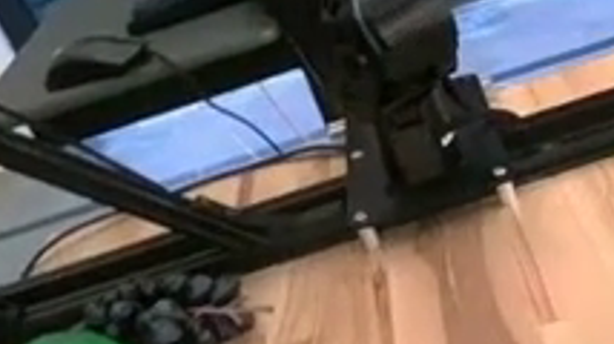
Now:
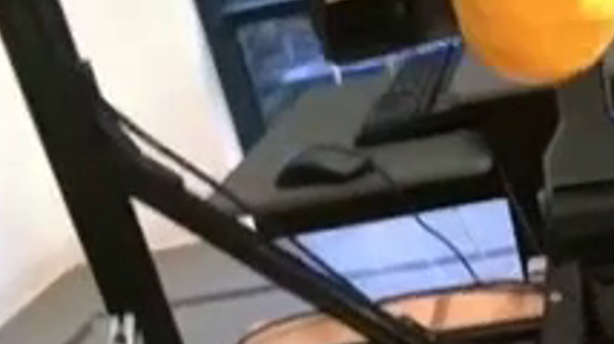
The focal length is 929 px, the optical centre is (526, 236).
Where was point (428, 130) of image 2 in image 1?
[208, 7]
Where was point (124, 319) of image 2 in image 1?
out of view
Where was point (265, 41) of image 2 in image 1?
out of view
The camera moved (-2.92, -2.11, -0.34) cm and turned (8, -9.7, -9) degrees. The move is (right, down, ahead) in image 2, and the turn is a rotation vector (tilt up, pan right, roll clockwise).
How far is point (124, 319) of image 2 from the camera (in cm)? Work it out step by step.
Same point in image 1: out of view, so can't triangulate
Estimated depth ≈ 70.3 cm
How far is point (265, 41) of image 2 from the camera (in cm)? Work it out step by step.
Same point in image 1: out of view, so can't triangulate
Estimated depth ≈ 367.2 cm
